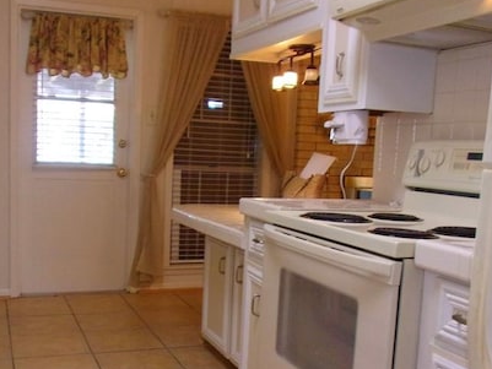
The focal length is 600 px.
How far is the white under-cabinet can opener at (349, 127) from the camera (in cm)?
237.3
